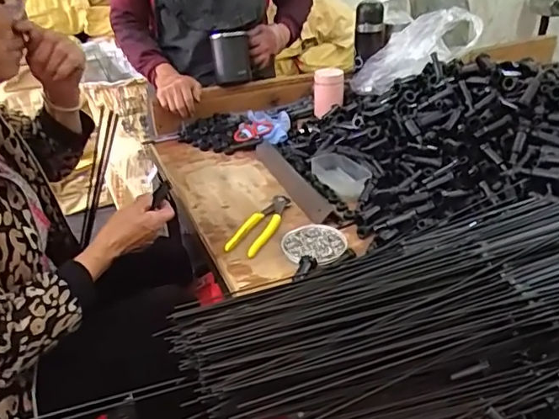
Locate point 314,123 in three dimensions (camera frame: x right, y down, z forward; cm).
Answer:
(7.5, -18.7, 115.0)

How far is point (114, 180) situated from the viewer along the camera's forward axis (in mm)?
2094

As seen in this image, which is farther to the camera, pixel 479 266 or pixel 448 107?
pixel 448 107

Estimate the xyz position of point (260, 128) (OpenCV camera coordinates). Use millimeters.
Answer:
(-41, -172, 1127)

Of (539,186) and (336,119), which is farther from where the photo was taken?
(336,119)

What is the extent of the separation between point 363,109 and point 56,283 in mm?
658

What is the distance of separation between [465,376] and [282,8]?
3.352 feet

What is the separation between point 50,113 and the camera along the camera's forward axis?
0.848 m

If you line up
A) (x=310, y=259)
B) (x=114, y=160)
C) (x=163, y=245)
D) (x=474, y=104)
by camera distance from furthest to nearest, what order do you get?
(x=114, y=160)
(x=163, y=245)
(x=474, y=104)
(x=310, y=259)

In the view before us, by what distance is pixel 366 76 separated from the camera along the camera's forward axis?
3.812 feet

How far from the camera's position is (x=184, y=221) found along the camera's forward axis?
1457 millimetres

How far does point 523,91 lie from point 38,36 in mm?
736

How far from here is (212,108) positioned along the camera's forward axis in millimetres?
1215

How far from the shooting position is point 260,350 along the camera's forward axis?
650 millimetres

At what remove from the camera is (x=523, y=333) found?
0.512m

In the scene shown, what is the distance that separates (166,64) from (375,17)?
0.480 metres

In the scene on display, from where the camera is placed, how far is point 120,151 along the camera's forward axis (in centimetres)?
199.1

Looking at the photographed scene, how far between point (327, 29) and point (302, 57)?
0.154m

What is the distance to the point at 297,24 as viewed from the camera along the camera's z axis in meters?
1.344

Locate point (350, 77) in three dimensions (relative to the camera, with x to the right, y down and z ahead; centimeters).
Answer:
(16.1, -30.0, 121.2)

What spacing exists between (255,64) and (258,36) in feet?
0.200

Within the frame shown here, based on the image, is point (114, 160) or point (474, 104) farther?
point (114, 160)

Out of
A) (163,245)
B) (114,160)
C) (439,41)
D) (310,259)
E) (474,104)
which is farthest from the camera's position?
(114,160)
